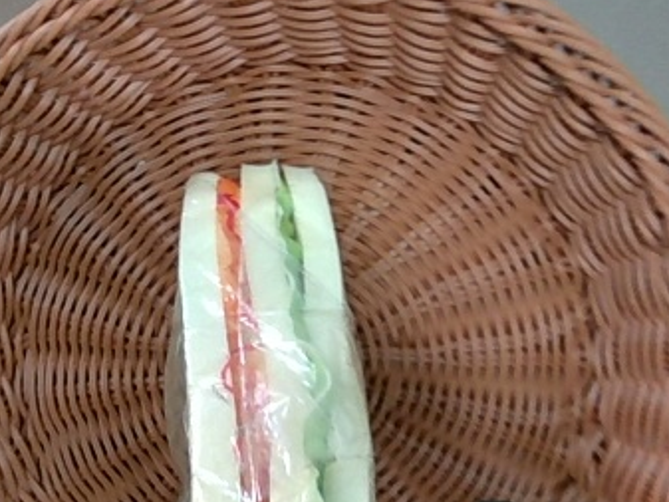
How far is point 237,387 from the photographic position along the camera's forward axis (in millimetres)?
208

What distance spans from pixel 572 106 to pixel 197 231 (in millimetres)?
124

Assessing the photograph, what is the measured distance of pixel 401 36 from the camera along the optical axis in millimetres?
261

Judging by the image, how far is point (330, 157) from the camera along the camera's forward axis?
28.4cm

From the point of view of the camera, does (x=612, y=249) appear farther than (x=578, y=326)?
No

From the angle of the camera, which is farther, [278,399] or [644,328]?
[644,328]

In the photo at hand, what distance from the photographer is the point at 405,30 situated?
0.846 ft

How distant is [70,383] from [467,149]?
6.93 inches

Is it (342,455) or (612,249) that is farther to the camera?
(612,249)

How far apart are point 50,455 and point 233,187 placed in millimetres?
136

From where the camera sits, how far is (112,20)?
0.253 metres

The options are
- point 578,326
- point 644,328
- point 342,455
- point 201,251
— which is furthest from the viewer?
point 578,326

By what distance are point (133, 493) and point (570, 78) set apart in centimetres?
21.7

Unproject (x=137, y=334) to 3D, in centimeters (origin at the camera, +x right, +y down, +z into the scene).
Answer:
(-7.5, 3.2, 29.0)

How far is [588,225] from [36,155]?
0.657 ft

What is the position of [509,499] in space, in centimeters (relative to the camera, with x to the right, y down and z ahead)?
(6.4, 9.1, 28.8)

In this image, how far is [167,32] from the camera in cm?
26.5

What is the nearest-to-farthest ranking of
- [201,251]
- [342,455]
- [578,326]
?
[342,455], [201,251], [578,326]

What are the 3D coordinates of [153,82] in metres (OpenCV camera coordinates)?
(-0.068, -0.064, 0.285)

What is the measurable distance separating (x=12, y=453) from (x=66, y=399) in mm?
29

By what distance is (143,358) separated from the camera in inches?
11.42

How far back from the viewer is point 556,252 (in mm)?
283

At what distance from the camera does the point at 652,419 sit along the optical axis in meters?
0.257
